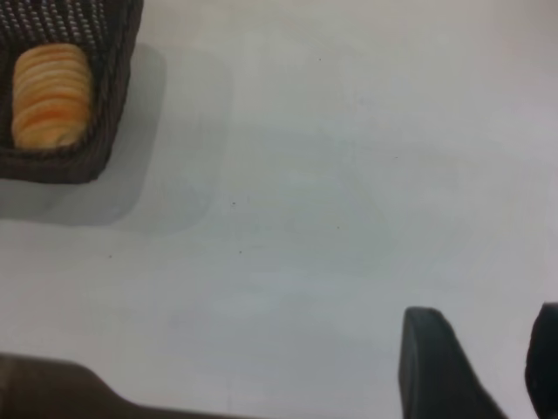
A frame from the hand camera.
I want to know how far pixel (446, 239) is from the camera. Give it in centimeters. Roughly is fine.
Maybe 46 centimeters.
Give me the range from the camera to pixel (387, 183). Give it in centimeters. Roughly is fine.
48 centimeters or so.
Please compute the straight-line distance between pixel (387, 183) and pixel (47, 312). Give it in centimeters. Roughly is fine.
Looks like 31 centimeters.
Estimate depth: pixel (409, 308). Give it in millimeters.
Its depth is about 432 millimeters.
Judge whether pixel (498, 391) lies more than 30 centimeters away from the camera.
yes
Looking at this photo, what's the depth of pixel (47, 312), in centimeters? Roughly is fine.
Close to 42 centimeters.
